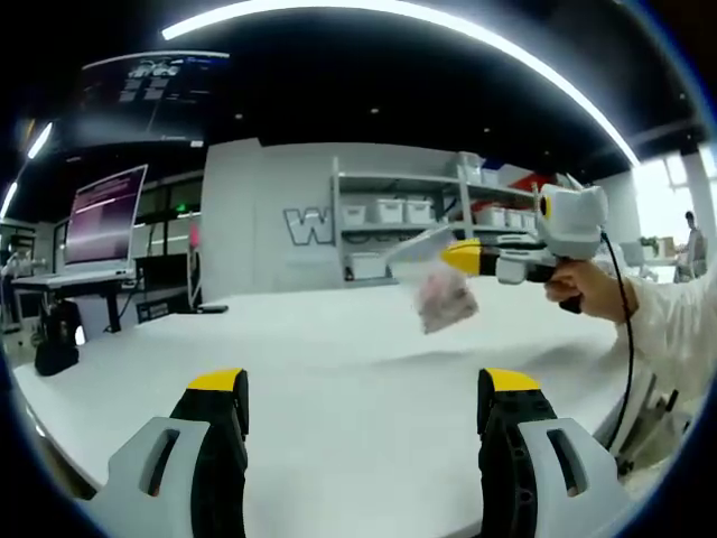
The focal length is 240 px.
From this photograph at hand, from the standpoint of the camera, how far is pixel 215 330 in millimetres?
415

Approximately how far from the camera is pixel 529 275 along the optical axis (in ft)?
0.67

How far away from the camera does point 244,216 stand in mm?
2587

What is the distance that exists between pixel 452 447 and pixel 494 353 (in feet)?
0.57

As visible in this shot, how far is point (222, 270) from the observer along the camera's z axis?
2.48 meters

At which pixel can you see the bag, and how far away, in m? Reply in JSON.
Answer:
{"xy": [444, 299], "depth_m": 0.269}

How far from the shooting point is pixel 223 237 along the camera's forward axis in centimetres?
249.7

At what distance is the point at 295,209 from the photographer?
9.423ft

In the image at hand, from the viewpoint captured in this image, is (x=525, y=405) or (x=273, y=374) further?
(x=273, y=374)

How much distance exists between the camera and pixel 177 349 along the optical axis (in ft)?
0.91

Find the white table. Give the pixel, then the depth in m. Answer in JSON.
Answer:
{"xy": [336, 337], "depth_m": 0.381}

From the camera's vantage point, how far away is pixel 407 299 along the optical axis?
2.478 feet

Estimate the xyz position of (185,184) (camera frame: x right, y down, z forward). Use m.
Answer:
(-2.886, -1.374, 2.919)

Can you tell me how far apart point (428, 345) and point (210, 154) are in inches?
134.78

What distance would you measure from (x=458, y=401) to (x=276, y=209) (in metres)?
3.02

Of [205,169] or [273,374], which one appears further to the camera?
[205,169]

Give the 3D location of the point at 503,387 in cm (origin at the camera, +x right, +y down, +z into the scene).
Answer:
(6.3, 5.3, 8.2)

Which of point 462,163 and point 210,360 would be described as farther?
point 462,163

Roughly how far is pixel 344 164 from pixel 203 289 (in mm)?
2444
